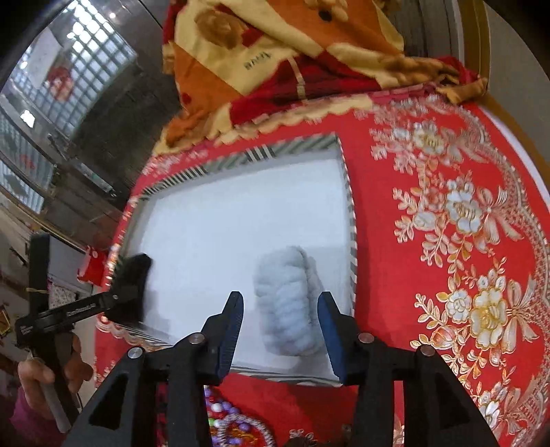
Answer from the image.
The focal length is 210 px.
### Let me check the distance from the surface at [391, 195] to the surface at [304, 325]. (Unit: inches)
approx. 6.1in

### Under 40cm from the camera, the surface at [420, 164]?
yes

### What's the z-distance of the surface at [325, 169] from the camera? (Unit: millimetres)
approx. 226mm

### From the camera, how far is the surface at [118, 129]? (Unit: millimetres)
approx. 596mm

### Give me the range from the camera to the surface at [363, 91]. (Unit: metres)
approx. 0.268m

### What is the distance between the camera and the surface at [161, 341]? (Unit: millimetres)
approx. 188mm

